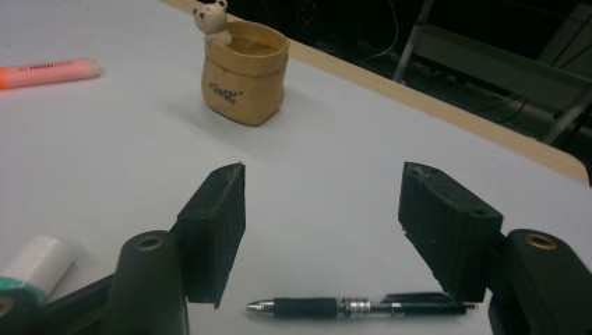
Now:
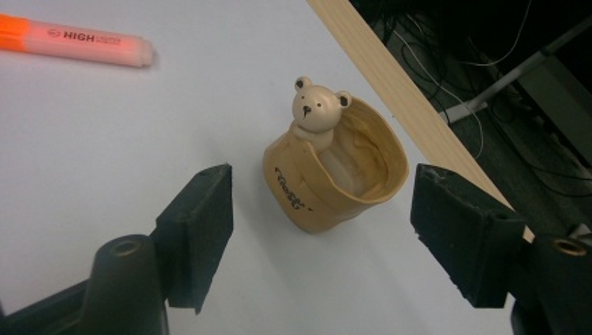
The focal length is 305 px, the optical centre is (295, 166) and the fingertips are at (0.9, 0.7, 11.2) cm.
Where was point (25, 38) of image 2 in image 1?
[3, 79]
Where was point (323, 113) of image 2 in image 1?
[212, 14]
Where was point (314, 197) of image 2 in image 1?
[239, 78]
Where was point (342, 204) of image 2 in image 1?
[256, 69]
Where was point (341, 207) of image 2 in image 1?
[257, 73]
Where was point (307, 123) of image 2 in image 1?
[207, 25]
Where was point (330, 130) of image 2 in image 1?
[225, 29]
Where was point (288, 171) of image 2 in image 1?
[216, 75]
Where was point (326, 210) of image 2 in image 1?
[251, 81]
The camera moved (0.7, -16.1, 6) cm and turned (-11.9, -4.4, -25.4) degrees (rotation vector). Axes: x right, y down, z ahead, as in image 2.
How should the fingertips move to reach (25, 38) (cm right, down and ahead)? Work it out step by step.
Match in image 1: (3, 79)
Lens distortion: small
Without the rotation = (3, 79) rotated by (11.9, 4.4, 25.4) degrees = (93, -109)
Parallax in y = -109 − 38 = -147 px
Pixels from centre = -109 − 166 = -275 px
Depth = (focal length × move down − pixels from centre × move ahead) / parallax = (305 × (-16.1) − (-275) × 6) / (-147) = (-4910.5 − (-1650)) / (-147) = -3260.5 / (-147) = 22.2 cm
Right of the camera ≈ -19.8 cm
Down from the camera ≈ -9.4 cm
Offset = (right, down, depth) − fingertips = (-19.8, -9.4, 22.2) − (0.9, 0.7, 11.2) = (-20.7, -10.1, 11.0) cm
Is that point where the fingertips would close? no
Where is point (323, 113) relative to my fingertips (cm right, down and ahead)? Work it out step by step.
Match in image 1: (212, 14)
Lens distortion: small
Without the rotation = (212, 14) rotated by (11.9, 4.4, 25.4) degrees = (323, -92)
Parallax in y = -92 − 113 = -205 px
Pixels from centre = -92 − 166 = -258 px
Depth = (focal length × move down − pixels from centre × move ahead) / parallax = (305 × (-16.1) − (-258) × 6) / (-205) = (-4910.5 − (-1548)) / (-205) = -3362.5 / (-205) = 16.4 cm
Right of the camera = (x − centre x) × depth / focal length = (323 − 295) × 16.4 / 305 = 1.5 cm
Down from the camera = (y − centre y) × depth / focal length = (113 − 166) × 16.4 / 305 = -2.8 cm
Offset = (right, down, depth) − fingertips = (1.5, -2.8, 16.4) − (0.9, 0.7, 11.2) = (0.6, -3.5, 5.2) cm
Is that point where the fingertips would close? no
